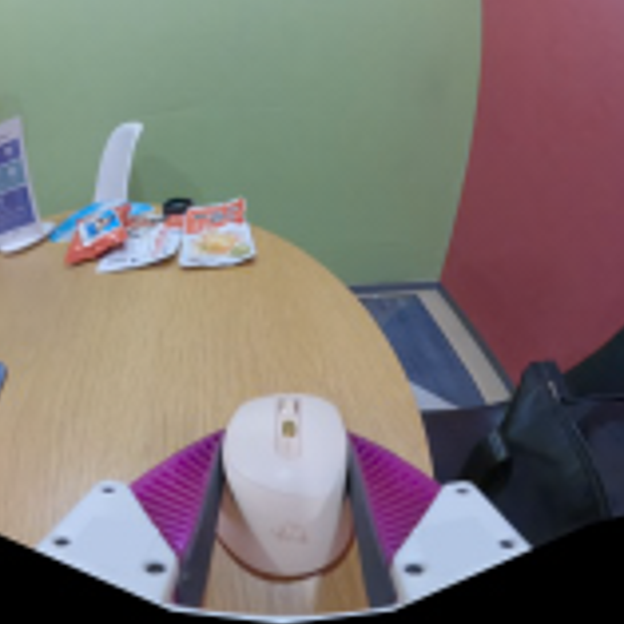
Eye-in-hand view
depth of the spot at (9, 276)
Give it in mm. 320
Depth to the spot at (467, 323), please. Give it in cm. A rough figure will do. 145
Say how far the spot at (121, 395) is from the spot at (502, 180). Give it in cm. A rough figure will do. 135
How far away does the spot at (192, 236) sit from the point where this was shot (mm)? 399
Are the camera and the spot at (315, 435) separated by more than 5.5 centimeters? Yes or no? Yes.
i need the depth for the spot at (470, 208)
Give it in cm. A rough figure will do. 132
